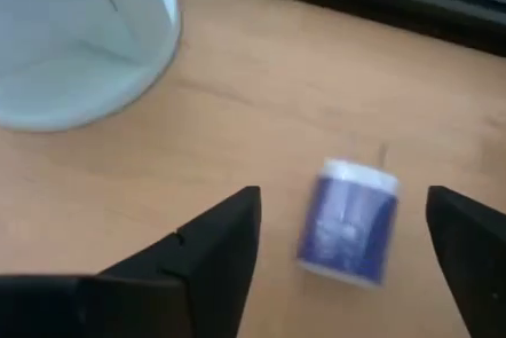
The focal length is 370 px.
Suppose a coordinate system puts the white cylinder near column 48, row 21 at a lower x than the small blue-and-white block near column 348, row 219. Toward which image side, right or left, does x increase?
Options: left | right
right
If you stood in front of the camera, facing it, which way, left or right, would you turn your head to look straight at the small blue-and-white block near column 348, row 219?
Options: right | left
left
